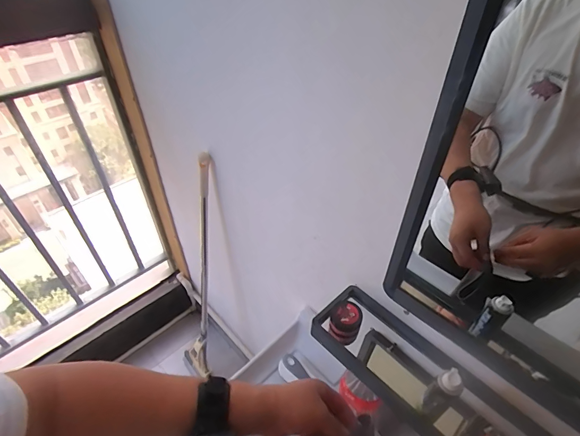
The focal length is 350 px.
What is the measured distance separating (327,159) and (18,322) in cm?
146.5

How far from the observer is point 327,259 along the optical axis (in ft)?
4.902

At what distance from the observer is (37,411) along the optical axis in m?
0.366

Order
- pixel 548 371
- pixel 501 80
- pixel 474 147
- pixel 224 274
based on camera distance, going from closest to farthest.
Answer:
pixel 548 371, pixel 501 80, pixel 474 147, pixel 224 274

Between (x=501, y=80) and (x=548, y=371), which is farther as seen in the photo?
(x=501, y=80)

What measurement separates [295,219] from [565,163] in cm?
93.3

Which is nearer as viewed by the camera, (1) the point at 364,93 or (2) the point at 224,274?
(1) the point at 364,93

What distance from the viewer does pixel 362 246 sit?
1.462 meters

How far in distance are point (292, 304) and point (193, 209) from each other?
624 millimetres

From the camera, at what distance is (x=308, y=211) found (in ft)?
4.678

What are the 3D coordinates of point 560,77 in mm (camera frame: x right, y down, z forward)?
(540, -280, 701)

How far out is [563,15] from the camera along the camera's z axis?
714 mm

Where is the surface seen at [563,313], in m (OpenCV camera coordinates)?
(1.605, 0.562, 2.053)

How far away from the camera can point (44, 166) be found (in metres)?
1.165

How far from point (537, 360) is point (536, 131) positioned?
1.549ft

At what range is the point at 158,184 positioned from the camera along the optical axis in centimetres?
149.2

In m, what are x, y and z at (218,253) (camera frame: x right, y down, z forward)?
(-0.303, 0.150, 1.488)

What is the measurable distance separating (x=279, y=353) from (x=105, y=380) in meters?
0.508

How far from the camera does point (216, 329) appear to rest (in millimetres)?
1649

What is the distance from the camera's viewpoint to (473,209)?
706 mm

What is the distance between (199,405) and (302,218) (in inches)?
43.41

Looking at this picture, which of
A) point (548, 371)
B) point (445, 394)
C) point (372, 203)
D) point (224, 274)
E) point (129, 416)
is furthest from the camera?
point (224, 274)

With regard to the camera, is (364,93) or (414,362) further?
(364,93)
